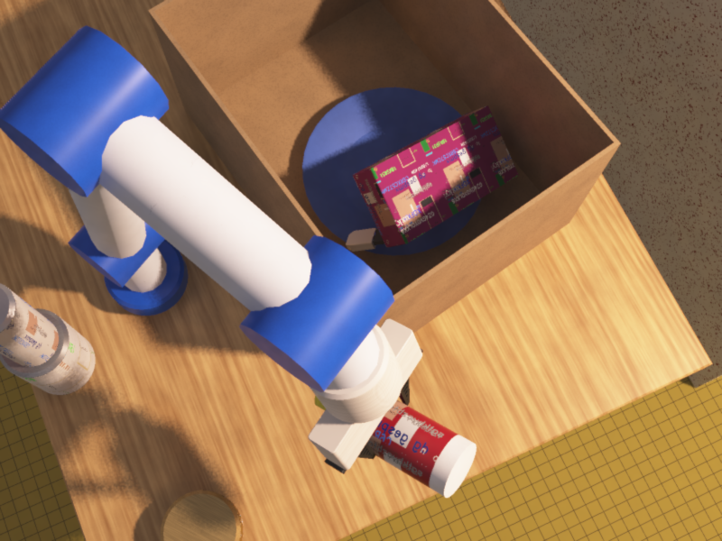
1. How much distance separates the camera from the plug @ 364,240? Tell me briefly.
Roughly 1041 millimetres from the viewpoint.
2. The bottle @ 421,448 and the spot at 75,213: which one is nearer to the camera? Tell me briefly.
The bottle @ 421,448 is closer.
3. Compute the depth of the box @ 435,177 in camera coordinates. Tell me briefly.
Its depth is about 1002 millimetres.
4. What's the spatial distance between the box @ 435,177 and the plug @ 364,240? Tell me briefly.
roughly 112 millimetres
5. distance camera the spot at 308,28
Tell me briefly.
About 1150 millimetres from the camera.
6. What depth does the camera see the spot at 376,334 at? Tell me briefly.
About 655 millimetres from the camera.
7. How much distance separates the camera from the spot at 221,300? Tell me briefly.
Around 1064 millimetres.
